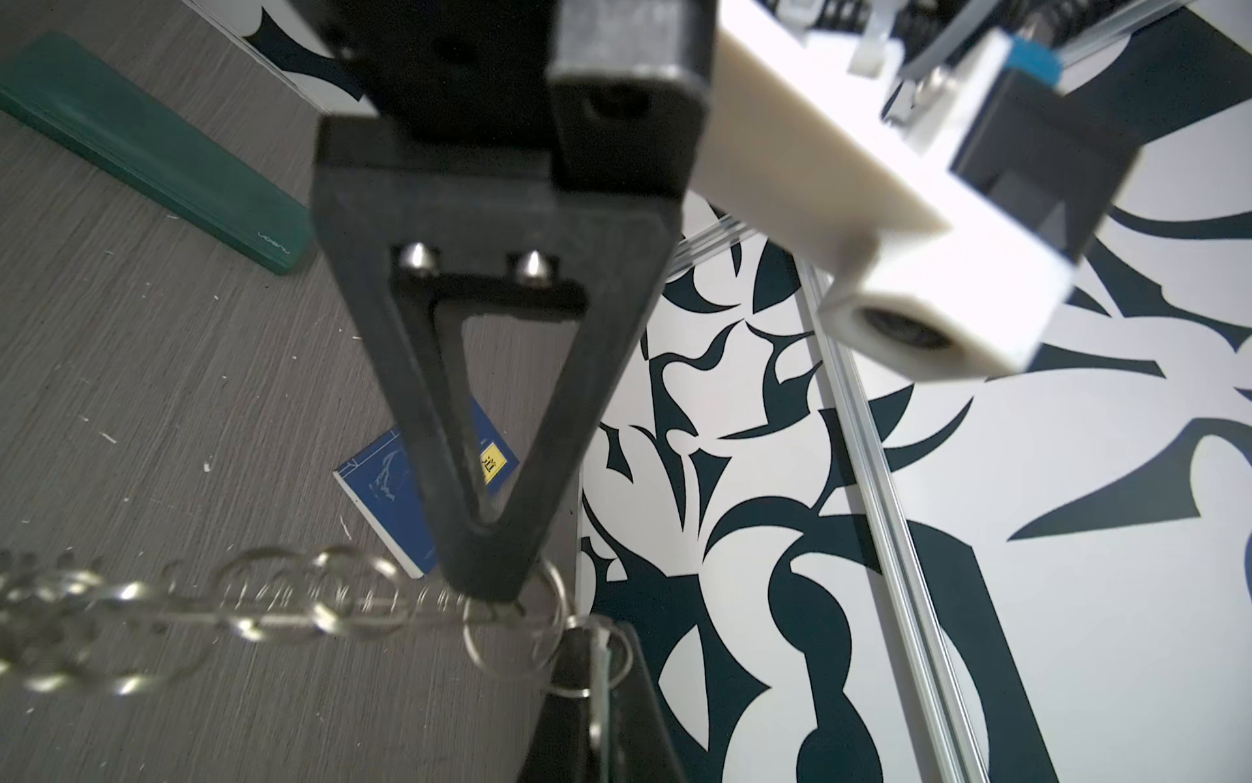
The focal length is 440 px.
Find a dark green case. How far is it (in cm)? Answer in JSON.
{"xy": [119, 132], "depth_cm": 34.3}
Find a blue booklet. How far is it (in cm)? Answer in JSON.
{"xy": [375, 477], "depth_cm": 43.9}
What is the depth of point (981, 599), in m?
0.395
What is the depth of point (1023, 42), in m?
0.081
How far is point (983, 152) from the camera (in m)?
0.077
